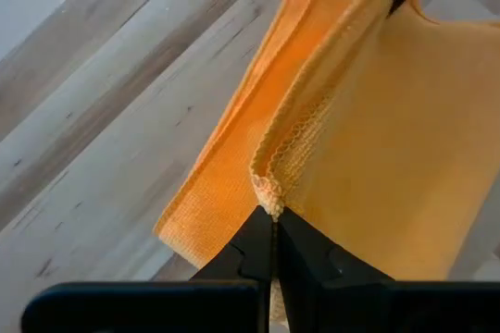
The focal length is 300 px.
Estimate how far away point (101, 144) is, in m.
0.187
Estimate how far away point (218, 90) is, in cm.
18.8
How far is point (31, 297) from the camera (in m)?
0.178
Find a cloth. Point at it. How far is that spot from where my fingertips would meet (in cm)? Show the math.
Where the fingertips would meet: at (277, 221), depth ≈ 11.0 cm
Cloth: at (363, 135), depth ≈ 17.5 cm
Forward = object depth - fingertip depth = 17.5 - 11.0 = 6.5 cm
Right of the fingertips ≈ 5.7 cm
Down from the fingertips ≈ -3.9 cm
Total distance = √(forward² + right² + down²) = √(6.5² + 5.7² + (-3.9)²) = 9.5 cm
